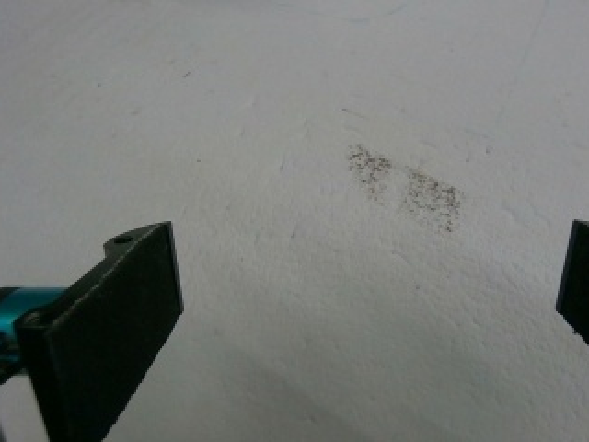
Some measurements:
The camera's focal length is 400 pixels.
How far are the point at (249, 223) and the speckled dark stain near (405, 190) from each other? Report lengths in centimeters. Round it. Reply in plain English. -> Straight-line distance, the point at (249, 223) to the speckled dark stain near (405, 190): 6 centimeters.
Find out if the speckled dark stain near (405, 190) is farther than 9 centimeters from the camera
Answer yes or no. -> yes
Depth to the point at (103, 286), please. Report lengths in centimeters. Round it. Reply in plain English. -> The z-distance from the camera to the point at (103, 286) is 7 centimeters.
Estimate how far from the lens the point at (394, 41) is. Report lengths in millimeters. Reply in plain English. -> The camera sees the point at (394, 41) at a depth of 208 millimeters.
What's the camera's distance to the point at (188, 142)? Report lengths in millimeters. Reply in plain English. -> The distance from the camera to the point at (188, 142) is 181 millimeters.
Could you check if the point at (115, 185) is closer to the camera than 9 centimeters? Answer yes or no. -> no
